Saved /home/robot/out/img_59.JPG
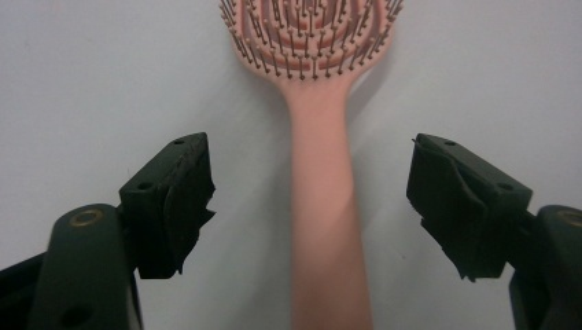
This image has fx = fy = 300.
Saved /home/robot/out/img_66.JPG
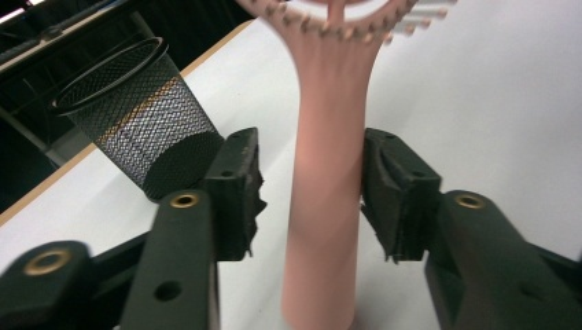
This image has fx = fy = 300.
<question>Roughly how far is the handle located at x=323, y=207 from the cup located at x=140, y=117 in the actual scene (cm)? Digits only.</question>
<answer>15.5</answer>
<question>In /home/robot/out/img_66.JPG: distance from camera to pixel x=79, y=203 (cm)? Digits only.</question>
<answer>29.7</answer>
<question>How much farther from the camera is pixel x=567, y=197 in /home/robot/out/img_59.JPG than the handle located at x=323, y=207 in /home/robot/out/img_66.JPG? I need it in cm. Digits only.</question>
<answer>2.6</answer>
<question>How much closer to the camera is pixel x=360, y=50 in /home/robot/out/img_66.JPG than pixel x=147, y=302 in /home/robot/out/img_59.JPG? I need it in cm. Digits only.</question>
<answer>4.4</answer>
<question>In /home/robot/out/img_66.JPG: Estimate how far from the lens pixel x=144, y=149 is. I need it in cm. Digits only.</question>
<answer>20.9</answer>
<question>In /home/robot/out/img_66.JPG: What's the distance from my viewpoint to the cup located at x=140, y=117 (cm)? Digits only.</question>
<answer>19.5</answer>
